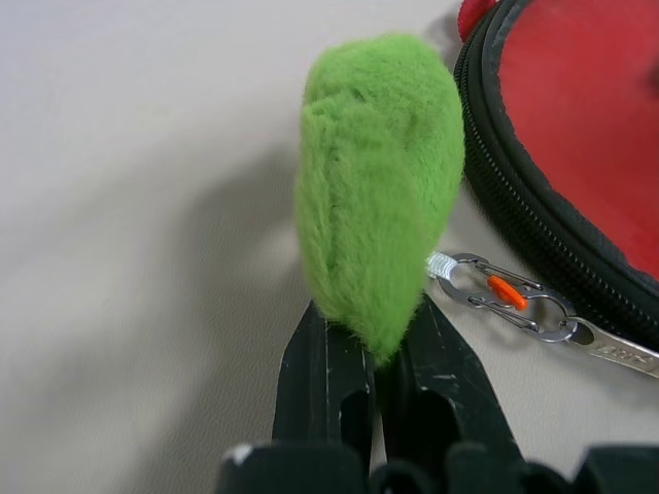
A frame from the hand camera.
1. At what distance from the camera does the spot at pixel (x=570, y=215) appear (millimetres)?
About 106 millimetres.
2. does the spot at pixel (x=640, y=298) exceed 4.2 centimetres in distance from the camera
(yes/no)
yes
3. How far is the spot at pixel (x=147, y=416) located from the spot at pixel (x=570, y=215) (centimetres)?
I'd say 12.1 centimetres.
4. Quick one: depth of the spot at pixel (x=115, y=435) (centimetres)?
I'd say 10.2 centimetres.
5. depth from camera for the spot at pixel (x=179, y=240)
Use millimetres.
About 127 millimetres.
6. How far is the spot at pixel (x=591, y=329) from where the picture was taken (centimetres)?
10.2 centimetres from the camera.
